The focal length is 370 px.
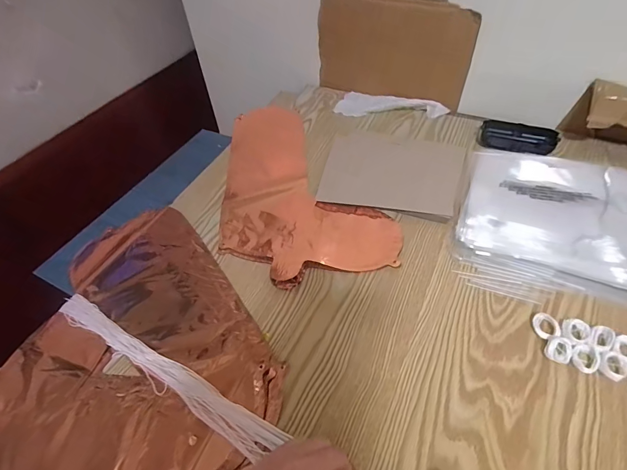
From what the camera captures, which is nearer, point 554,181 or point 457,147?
point 554,181

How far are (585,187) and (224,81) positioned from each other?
0.900m

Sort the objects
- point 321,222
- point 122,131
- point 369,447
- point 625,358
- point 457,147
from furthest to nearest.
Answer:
1. point 122,131
2. point 457,147
3. point 321,222
4. point 625,358
5. point 369,447

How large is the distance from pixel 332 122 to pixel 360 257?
33.3cm

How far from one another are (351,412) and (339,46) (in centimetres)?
60.3

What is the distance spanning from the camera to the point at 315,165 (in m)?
0.624

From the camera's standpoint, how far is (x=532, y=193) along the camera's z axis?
534 millimetres

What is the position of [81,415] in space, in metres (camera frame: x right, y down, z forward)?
(-0.241, 0.188, 0.372)

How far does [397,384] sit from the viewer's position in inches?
14.88

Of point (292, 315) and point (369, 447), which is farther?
point (292, 315)

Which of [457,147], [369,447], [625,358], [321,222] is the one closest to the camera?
[369,447]

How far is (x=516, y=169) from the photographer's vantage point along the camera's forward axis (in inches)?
22.30

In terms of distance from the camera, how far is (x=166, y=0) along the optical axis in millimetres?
1108

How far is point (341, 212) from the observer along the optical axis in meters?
0.549

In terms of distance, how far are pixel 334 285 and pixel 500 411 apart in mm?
211

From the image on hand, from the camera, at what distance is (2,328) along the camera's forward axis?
0.823 metres

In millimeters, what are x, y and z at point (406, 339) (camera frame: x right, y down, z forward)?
(101, 115, 410)

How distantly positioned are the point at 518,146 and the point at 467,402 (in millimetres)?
430

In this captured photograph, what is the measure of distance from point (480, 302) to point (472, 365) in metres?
0.081

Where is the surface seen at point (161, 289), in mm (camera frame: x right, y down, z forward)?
(-196, 69, 464)

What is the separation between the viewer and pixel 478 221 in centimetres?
50.8

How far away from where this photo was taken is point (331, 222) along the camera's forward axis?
20.72 inches

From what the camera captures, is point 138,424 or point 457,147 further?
point 457,147
